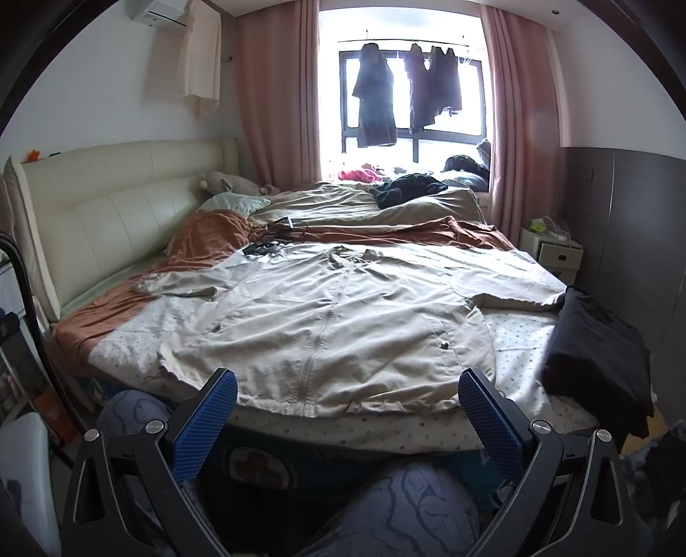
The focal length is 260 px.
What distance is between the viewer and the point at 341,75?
2.100 m

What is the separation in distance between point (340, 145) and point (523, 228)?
6.360 feet

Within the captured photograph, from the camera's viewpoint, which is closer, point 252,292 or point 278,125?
point 252,292

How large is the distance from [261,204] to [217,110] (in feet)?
3.881

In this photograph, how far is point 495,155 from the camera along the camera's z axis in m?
1.431

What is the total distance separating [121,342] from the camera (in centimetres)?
45.3

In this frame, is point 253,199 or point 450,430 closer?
point 450,430

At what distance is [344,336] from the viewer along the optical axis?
487 mm

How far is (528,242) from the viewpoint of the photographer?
1.437 m

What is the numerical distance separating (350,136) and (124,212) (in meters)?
2.279

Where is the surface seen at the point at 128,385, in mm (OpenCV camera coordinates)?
(-431, 179, 369)

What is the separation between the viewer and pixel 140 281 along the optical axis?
29.50 inches

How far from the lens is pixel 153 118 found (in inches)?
39.47

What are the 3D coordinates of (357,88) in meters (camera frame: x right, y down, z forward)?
(0.095, -1.685, 1.666)

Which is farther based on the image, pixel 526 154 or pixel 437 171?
pixel 437 171

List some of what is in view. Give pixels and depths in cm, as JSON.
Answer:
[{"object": "bed", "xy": [386, 433], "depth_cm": 32.1}]

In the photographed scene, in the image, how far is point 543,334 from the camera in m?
0.475

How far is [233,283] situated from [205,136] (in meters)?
1.593
